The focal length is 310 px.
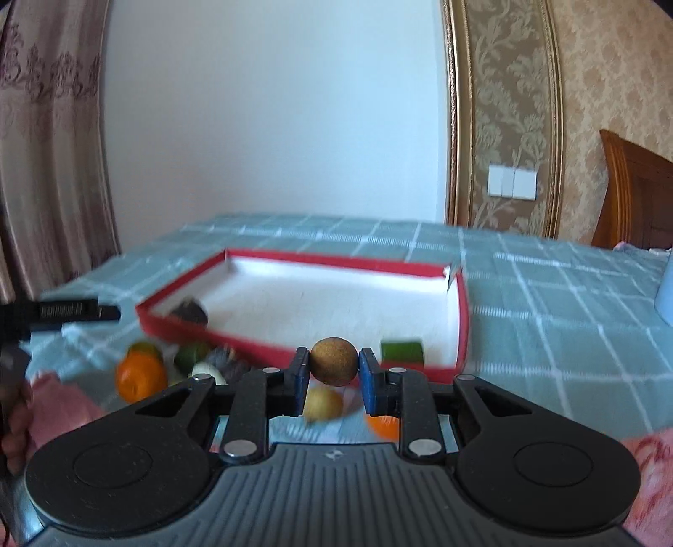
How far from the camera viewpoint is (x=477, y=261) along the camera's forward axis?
0.469 m

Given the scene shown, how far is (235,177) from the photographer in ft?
3.113

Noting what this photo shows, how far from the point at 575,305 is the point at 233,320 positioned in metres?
0.426

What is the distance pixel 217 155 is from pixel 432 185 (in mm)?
696

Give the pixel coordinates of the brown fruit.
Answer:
(333, 361)

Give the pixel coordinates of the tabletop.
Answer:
(547,295)

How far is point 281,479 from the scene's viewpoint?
0.156 ft

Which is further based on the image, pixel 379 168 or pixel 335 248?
pixel 379 168

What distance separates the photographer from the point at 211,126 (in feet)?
2.900

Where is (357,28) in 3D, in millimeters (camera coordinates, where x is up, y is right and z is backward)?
(773, 75, -735)

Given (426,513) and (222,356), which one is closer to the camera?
(426,513)

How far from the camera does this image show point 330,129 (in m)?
0.874

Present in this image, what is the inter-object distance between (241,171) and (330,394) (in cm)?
90.3

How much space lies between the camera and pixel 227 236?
628 mm

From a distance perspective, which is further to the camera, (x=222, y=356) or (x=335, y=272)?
(x=335, y=272)

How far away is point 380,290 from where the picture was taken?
0.375 m

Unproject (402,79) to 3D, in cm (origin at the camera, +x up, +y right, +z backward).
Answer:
(60.7, 20.8, -79.4)

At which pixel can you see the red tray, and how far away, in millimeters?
[462,333], 252 millimeters

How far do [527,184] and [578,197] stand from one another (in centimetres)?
27.9

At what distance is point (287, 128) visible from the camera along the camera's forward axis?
880mm
